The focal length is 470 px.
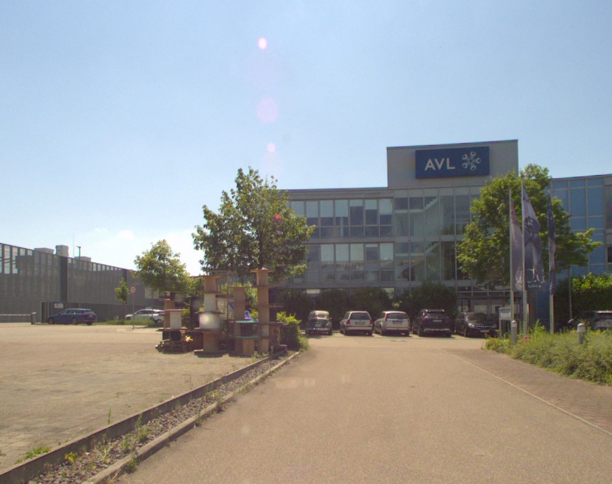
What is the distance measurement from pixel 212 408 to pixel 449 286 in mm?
29813

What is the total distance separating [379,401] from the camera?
775cm

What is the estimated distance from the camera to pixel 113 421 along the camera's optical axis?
5.29m

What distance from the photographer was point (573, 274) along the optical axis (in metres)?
36.5

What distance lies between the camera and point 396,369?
38.8 feet

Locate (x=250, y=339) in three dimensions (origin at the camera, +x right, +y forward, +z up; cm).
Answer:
(-182, 1465, -310)

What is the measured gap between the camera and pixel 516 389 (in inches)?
346

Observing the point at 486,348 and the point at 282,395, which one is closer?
the point at 282,395

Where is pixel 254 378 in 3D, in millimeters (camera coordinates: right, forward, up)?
(-1167, 10155, -3043)

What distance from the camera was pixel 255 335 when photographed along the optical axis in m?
14.9

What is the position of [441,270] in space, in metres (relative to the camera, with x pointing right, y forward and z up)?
(10.76, 37.85, -2.34)

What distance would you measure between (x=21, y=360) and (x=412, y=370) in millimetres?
10977

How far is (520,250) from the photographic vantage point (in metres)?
18.5

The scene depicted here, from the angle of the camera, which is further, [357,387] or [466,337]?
[466,337]

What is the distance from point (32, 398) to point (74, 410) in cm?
151

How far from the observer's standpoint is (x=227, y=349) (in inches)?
639

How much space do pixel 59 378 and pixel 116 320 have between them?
1595 inches

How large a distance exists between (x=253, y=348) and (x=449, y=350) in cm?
811

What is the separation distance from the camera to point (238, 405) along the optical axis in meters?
7.55

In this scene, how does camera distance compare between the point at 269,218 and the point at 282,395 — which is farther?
the point at 269,218

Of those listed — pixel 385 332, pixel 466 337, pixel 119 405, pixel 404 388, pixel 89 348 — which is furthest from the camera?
pixel 385 332

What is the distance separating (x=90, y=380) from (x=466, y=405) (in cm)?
732

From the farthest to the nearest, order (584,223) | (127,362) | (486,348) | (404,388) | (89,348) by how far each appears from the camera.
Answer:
(584,223), (486,348), (89,348), (127,362), (404,388)
